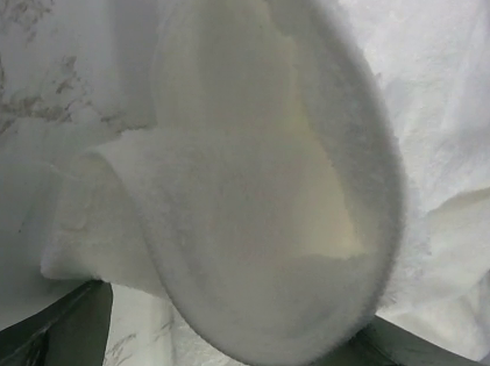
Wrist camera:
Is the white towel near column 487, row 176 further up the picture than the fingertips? Yep.
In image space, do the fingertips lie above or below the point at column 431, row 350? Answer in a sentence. In the image, the fingertips are above the point at column 431, row 350.
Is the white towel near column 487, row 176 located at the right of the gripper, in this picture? Yep.
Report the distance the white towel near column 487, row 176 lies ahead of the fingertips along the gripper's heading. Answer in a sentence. The forward offset of the white towel near column 487, row 176 from the gripper's fingertips along the gripper's pointing direction is 10.8 centimetres.
